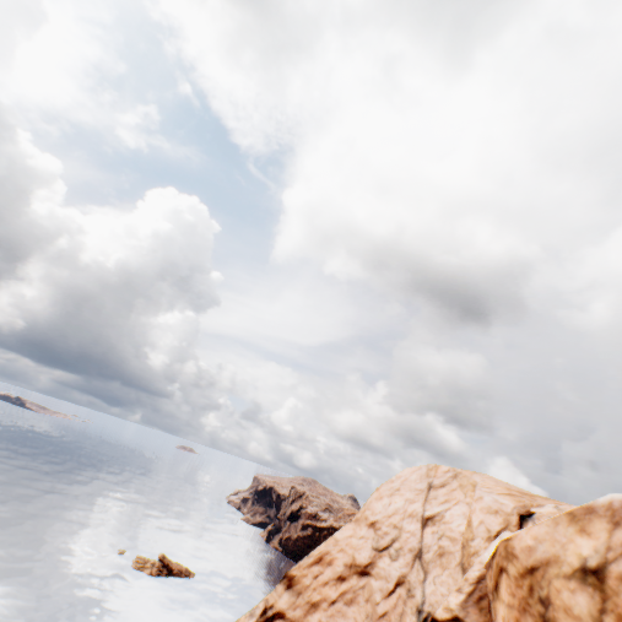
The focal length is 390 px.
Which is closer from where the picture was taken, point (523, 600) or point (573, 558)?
point (573, 558)

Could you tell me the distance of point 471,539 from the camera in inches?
1326

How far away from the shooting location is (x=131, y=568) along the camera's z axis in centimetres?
6207

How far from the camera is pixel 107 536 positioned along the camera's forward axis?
236ft

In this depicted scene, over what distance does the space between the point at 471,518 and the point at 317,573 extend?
66.3ft

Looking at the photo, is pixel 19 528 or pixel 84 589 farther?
pixel 19 528

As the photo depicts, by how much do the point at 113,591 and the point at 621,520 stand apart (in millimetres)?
64013

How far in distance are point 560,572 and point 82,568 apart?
6780 cm

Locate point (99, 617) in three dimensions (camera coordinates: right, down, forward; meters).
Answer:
(-24.80, 36.23, 46.00)

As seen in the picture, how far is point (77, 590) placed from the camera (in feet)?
165

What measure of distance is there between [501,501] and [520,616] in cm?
2548

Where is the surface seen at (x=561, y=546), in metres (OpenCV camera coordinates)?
(6.95, 6.64, 11.28)

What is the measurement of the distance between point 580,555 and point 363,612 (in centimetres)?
3563

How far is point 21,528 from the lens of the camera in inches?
2487

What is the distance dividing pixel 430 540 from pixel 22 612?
44.0m

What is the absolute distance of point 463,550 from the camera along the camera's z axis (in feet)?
112

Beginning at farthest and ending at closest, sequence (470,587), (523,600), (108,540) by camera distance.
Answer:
(108,540) > (470,587) > (523,600)

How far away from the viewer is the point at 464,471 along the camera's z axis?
4455cm

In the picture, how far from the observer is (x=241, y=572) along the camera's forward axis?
252ft

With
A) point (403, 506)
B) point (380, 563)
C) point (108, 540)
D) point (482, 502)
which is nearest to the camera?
point (482, 502)

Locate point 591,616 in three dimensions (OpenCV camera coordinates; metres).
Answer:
(6.77, 7.45, 9.84)

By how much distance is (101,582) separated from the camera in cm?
5454

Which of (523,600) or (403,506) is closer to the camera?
(523,600)
